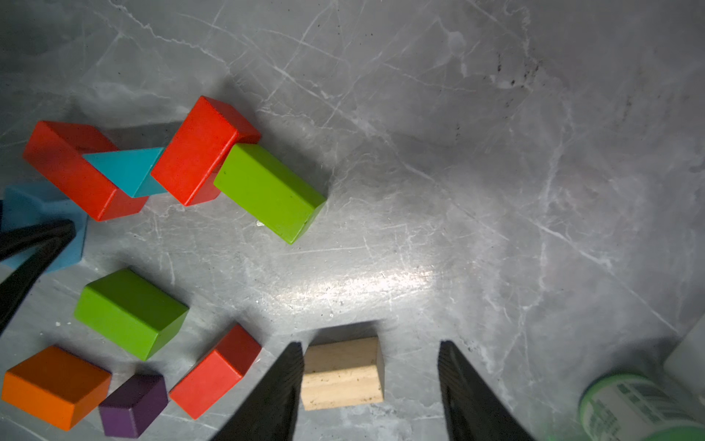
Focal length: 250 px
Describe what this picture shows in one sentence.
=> A gripper's black fingers are spread near a plain wooden block on a scuffed grey surface, with colourful blocks to the left and part of a green-and-white container at the lower right.
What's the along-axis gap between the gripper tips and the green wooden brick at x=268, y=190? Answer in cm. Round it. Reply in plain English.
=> 8 centimeters more.
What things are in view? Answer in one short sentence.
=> There are red, green, blue, orange, purple and plain-wood blocks, a green-and-white container, and black gripper fingers on a grey surface.
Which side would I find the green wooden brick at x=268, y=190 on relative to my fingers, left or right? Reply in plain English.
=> Should be left.
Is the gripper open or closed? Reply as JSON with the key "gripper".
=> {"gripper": "open"}
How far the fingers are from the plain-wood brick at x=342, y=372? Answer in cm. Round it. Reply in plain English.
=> 10 centimeters away.
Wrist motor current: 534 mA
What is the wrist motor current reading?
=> 534 mA
